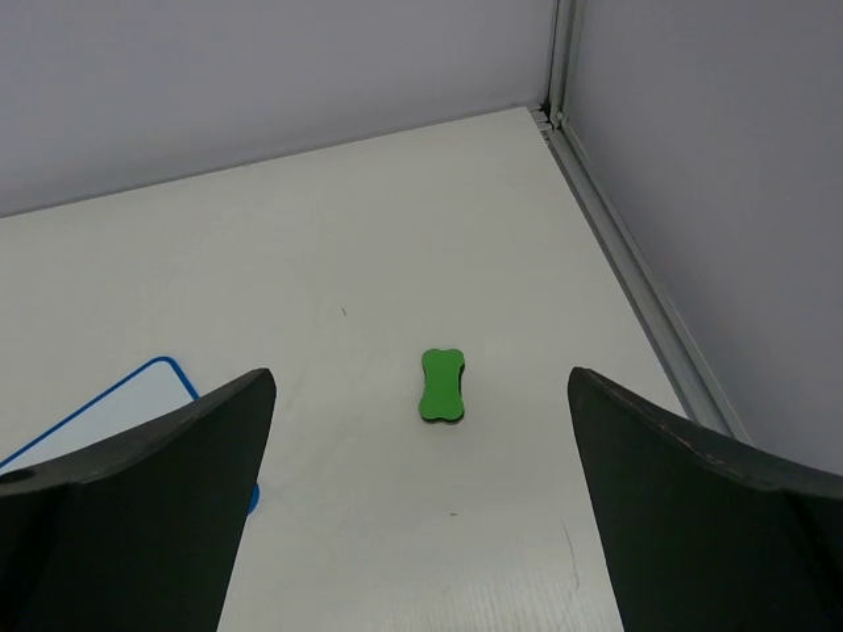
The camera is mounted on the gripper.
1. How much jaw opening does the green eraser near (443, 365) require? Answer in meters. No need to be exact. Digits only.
0.03
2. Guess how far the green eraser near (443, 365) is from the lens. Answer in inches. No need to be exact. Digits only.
19
